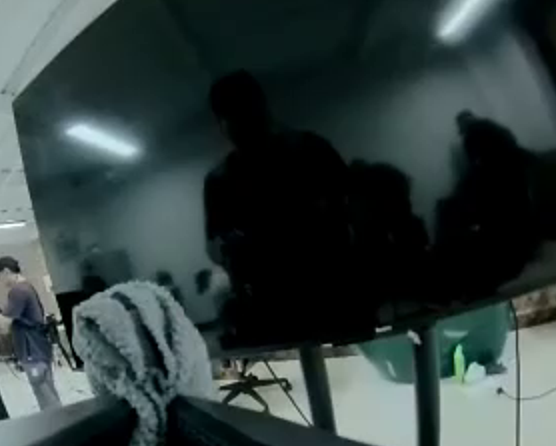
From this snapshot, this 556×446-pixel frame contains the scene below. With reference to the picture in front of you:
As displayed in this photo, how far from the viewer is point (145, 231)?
1.567 ft

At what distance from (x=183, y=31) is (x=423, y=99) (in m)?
0.376

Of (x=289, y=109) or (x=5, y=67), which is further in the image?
(x=5, y=67)

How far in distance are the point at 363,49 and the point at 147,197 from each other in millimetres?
395

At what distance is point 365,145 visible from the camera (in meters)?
0.413

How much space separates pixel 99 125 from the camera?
19.33 inches

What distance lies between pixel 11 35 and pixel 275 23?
2.084 m

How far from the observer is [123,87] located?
1.569ft

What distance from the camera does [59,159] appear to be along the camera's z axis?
1.687 feet

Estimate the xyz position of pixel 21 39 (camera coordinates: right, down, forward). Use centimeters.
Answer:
(-156.3, -131.9, 135.9)

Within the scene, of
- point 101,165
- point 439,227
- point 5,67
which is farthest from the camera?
point 5,67

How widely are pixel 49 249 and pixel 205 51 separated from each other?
52.3cm

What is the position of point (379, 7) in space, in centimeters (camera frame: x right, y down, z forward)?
(16.0, -29.5, 40.1)

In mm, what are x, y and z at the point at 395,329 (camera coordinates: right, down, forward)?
(161, 135, 407)

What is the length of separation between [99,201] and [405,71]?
535 millimetres

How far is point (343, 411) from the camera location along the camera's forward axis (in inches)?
72.89

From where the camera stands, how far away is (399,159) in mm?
406

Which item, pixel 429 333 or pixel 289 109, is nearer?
pixel 289 109

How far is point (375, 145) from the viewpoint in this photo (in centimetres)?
41.1

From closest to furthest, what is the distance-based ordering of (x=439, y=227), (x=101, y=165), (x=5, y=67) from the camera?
(x=439, y=227)
(x=101, y=165)
(x=5, y=67)

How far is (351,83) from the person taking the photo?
0.413m

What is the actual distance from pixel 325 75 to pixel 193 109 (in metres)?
0.201
